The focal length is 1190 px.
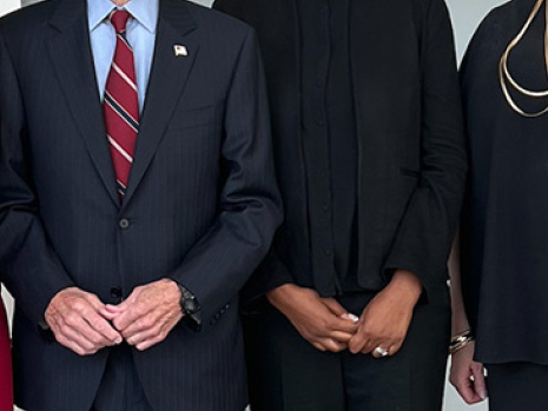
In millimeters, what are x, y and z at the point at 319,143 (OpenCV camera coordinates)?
(104, -143, 2728)

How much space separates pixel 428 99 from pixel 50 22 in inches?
34.8

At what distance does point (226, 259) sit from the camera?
2.44 meters

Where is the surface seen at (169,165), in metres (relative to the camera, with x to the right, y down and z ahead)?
(-0.22, -0.08, 2.45)

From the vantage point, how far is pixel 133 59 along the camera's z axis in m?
2.53

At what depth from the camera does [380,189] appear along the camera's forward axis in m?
2.70

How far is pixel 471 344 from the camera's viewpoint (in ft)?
9.65

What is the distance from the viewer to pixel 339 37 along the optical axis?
9.12ft

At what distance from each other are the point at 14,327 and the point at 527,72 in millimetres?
1243

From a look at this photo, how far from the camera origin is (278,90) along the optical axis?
9.02 ft

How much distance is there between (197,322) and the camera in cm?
244

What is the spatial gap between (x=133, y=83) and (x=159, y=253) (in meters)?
0.37

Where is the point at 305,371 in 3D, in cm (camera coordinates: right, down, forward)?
(7, 38, 276)

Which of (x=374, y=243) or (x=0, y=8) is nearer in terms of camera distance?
(x=374, y=243)

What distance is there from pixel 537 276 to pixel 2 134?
118 centimetres

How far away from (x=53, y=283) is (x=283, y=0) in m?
0.88

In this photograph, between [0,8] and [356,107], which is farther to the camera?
[0,8]

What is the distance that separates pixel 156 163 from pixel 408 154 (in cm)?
63

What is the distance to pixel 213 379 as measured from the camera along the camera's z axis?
2.52m

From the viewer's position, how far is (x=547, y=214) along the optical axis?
8.39ft
